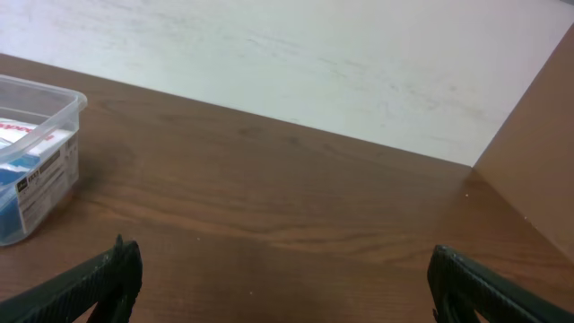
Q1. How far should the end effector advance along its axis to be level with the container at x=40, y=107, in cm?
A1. 22.7

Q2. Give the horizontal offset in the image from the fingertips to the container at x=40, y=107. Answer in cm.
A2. left by 25.9

